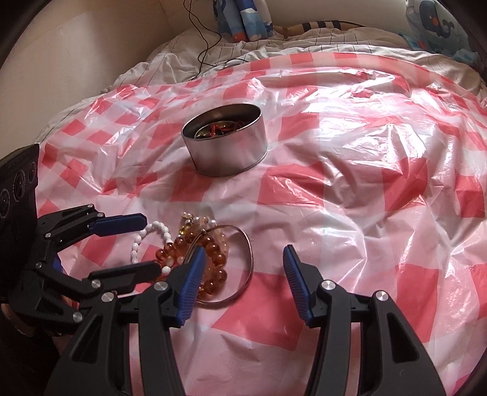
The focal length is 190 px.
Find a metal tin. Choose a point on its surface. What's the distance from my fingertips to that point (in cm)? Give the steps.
Where the fingertips would meet: at (246, 256), depth ≈ 12.9 cm
Metal tin: at (229, 154), depth ≈ 18.8 cm
Ahead = object depth - fingertip depth = 18.8 - 12.9 = 5.9 cm
Right of the fingertips ≈ -1.7 cm
Down from the fingertips ≈ -8.8 cm
Straight-line distance = √(ahead² + right² + down²) = √(5.9² + (-1.7)² + (-8.8)²) = 10.7 cm
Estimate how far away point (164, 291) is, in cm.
7.2
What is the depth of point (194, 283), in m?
0.09
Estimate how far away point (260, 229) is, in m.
0.15
